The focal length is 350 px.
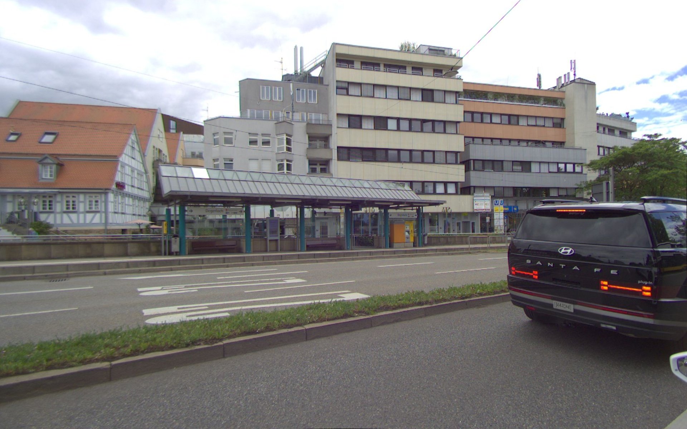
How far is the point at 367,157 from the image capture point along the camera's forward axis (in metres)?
43.1

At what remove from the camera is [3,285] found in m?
9.75

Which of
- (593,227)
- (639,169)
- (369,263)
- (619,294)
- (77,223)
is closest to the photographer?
(619,294)

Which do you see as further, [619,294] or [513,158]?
[513,158]

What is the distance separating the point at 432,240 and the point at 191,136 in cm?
5739

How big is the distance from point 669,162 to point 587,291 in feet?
172

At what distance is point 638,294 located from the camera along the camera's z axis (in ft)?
11.2

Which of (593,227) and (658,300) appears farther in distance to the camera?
(593,227)

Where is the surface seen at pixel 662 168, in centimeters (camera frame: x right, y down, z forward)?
(3455, -508, 3848)

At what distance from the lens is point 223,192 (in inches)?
701

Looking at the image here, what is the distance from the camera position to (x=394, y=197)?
24.2m

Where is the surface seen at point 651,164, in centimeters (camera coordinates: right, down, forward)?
(3624, -602, 4189)

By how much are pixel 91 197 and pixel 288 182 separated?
18.8 meters

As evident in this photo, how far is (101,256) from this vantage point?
55.1 feet

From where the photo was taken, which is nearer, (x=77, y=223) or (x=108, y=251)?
(x=108, y=251)

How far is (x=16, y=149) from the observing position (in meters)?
30.4

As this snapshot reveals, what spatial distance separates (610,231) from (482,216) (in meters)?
56.3

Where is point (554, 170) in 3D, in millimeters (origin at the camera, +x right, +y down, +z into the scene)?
(32806, -7059, 55348)

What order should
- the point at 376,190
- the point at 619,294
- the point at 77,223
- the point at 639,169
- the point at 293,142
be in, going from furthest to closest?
the point at 639,169, the point at 293,142, the point at 77,223, the point at 376,190, the point at 619,294

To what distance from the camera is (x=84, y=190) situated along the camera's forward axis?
2921 cm

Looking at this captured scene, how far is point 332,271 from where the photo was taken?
11.7 metres

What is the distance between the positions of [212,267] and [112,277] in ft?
10.7

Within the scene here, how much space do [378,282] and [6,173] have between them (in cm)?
3512
